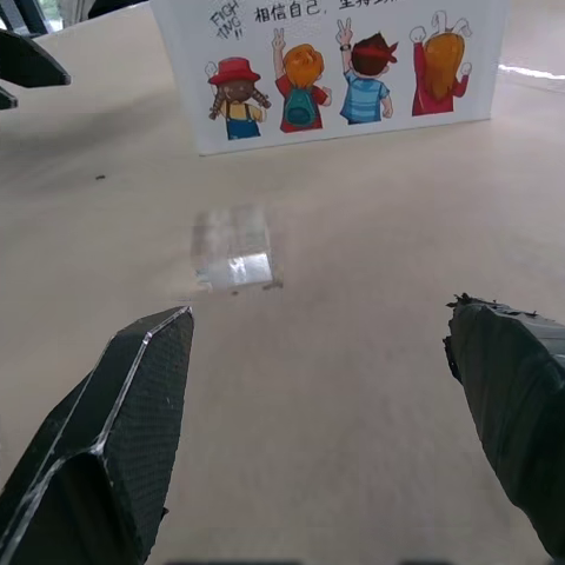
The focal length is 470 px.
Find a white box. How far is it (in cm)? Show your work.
Pixel: (248, 58)
Endpoints: (175, 77), (494, 77)
Apparent size = 494 - 175 = 319 px
Physical size ≈ 16.3 cm
Depth = focal length · physical size / apparent size = 470 · 16.3 / 319 = 24.0 cm
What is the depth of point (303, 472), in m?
0.128
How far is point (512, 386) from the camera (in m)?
0.075
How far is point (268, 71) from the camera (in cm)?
23.4
